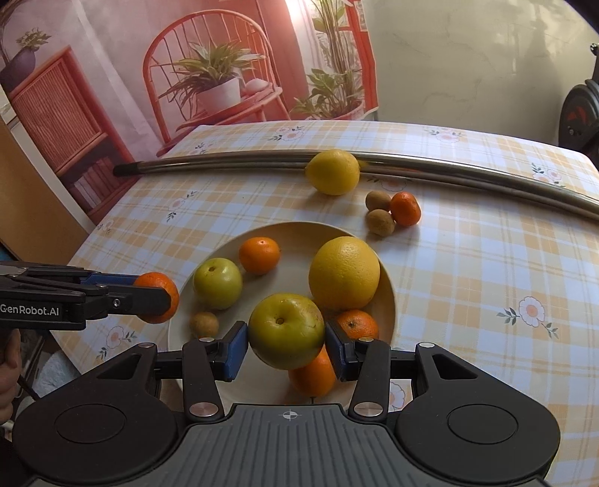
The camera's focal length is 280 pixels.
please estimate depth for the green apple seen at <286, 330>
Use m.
0.131 m
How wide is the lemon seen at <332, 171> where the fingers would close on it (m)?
0.057 m
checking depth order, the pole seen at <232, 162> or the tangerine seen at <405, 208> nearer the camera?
the tangerine
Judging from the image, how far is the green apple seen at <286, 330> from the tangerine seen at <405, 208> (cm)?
18.9 cm
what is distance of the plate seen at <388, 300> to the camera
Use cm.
20.5 cm
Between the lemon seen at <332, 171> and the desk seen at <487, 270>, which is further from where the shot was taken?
the lemon
